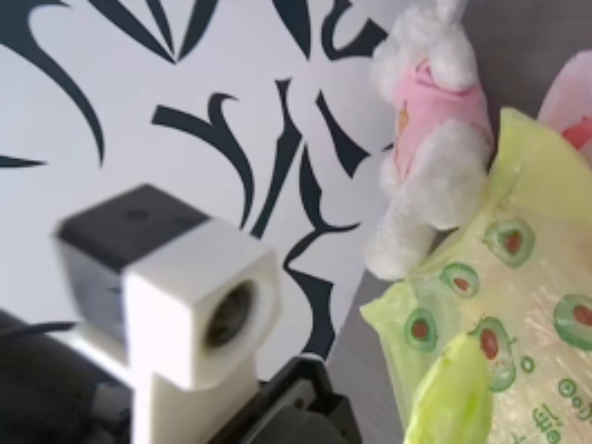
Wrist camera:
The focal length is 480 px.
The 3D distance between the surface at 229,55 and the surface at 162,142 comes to 5 inches.
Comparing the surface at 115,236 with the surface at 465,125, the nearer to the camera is the surface at 115,236.
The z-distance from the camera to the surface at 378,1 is 26 inches.
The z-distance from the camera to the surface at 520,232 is 15 inches.
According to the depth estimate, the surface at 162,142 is 24 inches from the camera.
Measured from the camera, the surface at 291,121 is 26 inches away.
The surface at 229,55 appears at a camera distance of 24 inches.
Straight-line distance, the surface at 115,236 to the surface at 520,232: 14 inches.
